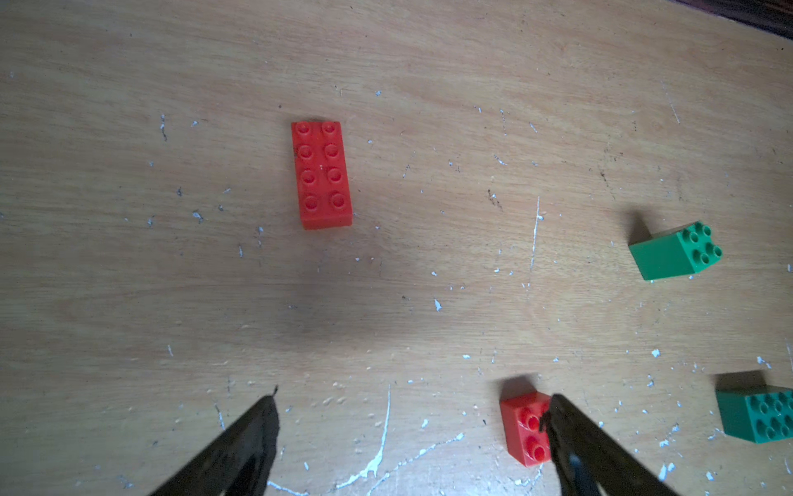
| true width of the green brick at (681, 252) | 32 mm |
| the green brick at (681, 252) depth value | 213 mm |
